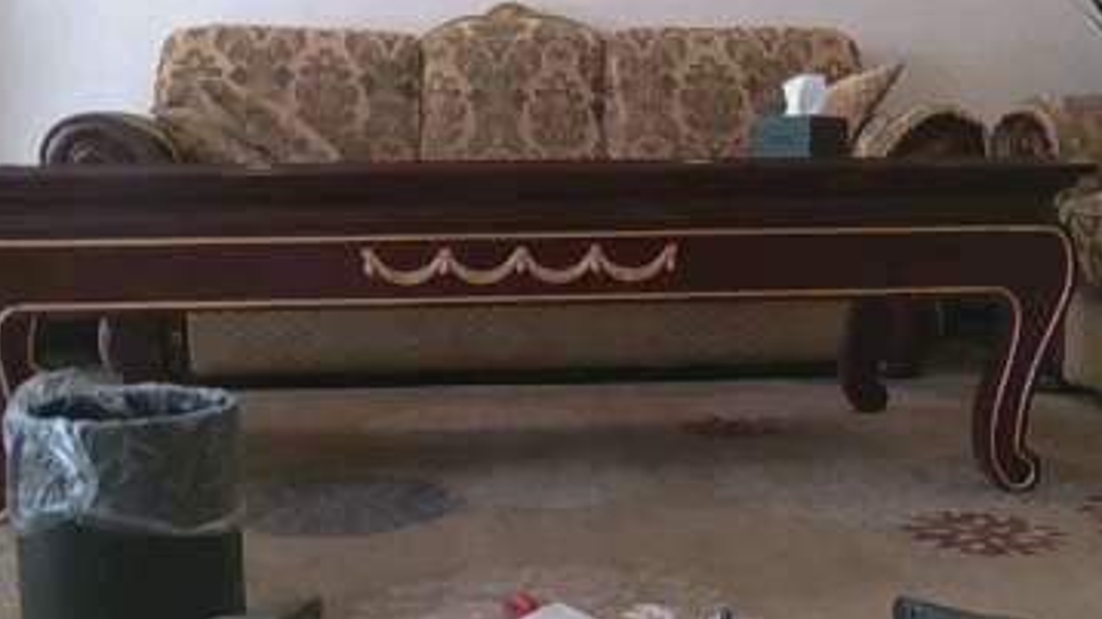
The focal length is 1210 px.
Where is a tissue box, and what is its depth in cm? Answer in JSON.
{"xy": [783, 133], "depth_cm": 207.0}
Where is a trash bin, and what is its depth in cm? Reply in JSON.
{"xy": [124, 472], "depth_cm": 107.9}
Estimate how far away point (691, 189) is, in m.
1.741
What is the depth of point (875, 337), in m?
2.513
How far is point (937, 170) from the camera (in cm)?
164.1
